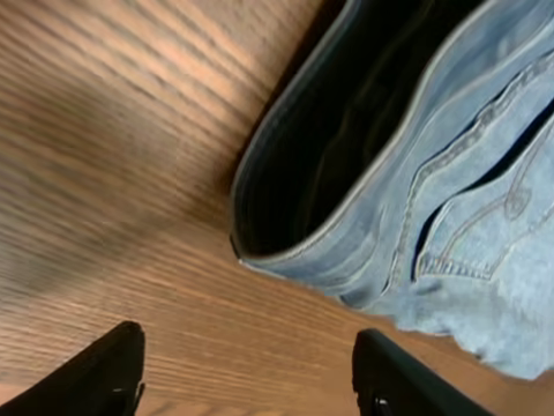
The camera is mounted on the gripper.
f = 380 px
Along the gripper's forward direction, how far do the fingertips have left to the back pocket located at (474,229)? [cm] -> 13.6 centimetres from the fingertips.
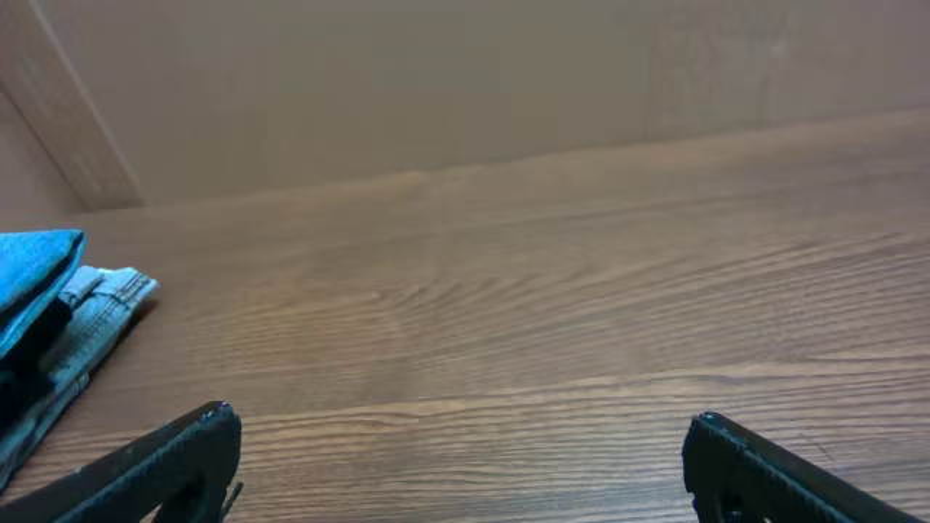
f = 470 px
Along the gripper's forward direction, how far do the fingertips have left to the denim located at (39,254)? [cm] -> 22.0 centimetres from the fingertips.
